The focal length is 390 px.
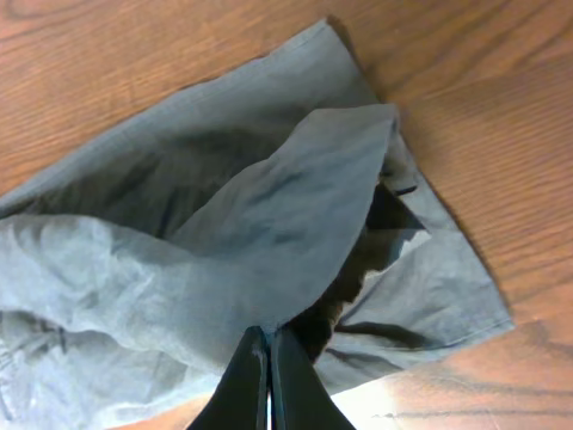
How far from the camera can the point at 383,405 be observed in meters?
0.305

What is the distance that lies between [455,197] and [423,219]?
0.094 ft

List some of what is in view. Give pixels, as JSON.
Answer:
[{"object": "shorts", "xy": [186, 227]}]

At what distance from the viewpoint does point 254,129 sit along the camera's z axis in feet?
1.086

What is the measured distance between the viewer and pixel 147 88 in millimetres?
360

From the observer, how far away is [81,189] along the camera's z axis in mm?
367

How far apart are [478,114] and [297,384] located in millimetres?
288

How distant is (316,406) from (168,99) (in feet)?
1.115

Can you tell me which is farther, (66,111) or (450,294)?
(66,111)

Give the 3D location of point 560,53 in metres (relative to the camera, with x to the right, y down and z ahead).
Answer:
(0.195, -0.115, 0.284)

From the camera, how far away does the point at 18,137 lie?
1.292 feet

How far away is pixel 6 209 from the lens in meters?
0.387

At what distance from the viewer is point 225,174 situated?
0.332m

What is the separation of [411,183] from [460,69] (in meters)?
0.094

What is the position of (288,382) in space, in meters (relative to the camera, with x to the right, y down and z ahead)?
(0.000, 0.029, 0.068)

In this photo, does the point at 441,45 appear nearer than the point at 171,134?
Yes

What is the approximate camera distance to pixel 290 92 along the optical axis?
0.327 metres
